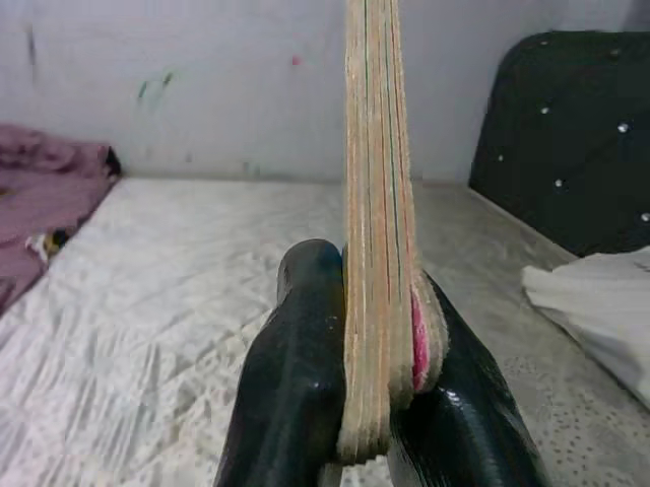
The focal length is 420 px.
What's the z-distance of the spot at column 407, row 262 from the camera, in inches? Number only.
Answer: 2.7
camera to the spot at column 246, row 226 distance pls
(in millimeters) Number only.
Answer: 1100
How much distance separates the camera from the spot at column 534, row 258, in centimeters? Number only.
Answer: 112.6
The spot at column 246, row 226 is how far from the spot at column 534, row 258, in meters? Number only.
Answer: 0.788
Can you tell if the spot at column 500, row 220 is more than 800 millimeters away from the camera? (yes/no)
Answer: yes
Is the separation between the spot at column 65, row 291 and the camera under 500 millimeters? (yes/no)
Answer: no
